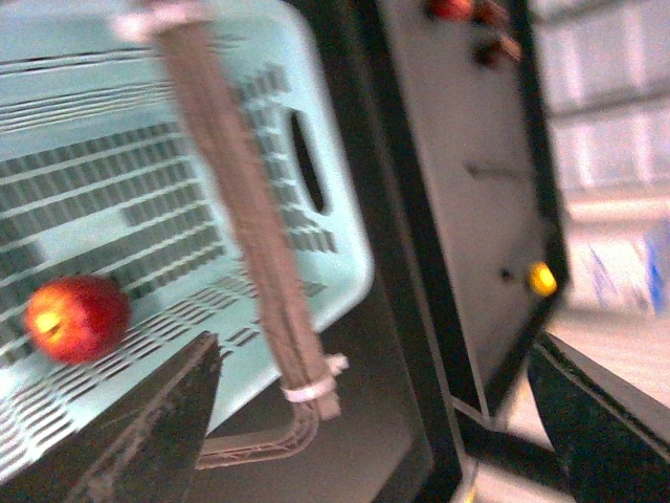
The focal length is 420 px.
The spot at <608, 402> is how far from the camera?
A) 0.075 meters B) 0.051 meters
A)

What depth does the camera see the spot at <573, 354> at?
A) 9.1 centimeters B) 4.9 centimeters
A)

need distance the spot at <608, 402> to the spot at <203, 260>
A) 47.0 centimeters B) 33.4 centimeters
A)

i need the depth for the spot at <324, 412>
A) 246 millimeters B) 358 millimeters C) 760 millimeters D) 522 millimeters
A)

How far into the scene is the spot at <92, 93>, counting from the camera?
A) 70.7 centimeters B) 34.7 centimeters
B)

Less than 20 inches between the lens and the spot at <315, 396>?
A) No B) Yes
B)

